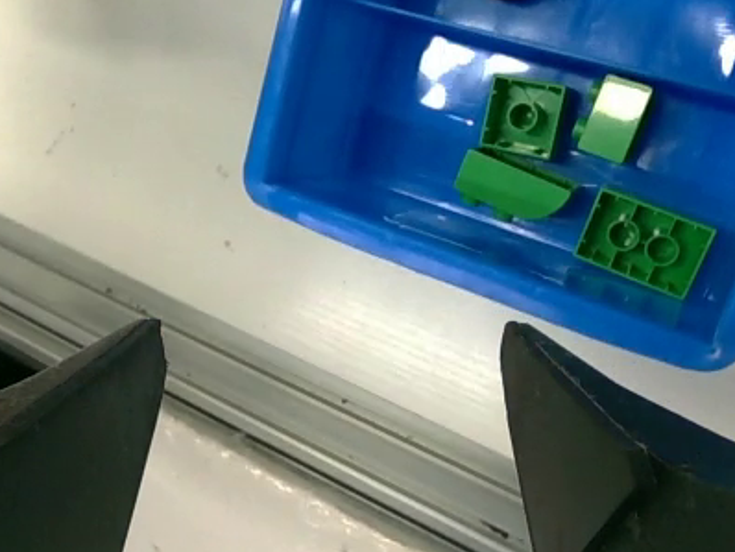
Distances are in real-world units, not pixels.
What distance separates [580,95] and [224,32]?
196 mm

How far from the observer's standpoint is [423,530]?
1.305ft

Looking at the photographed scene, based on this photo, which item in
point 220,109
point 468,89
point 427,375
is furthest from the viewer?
point 220,109

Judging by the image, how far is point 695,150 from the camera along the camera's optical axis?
0.30m

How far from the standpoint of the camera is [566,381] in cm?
11.0

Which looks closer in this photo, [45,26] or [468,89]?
[468,89]

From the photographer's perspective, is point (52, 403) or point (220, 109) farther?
point (220, 109)

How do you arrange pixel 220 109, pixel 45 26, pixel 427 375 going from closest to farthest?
1. pixel 427 375
2. pixel 220 109
3. pixel 45 26

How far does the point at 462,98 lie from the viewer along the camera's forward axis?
33.7cm

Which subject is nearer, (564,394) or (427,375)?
(564,394)

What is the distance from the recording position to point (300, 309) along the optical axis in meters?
0.40

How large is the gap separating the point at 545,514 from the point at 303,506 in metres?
0.31

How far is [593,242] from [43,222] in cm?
34.7

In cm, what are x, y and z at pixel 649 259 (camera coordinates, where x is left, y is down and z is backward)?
(-11.4, -0.7, -29.5)

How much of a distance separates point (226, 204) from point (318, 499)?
17.3 cm

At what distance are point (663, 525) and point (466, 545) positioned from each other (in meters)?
0.34

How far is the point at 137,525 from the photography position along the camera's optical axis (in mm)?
465

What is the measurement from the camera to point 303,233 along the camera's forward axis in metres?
0.39

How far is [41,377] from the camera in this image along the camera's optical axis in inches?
4.34

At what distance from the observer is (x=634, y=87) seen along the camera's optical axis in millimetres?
279

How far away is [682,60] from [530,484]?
0.776 feet

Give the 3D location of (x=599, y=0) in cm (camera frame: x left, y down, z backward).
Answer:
(-10.0, -11.8, -30.7)

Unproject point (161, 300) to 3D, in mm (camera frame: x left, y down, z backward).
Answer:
(125, 14, -439)
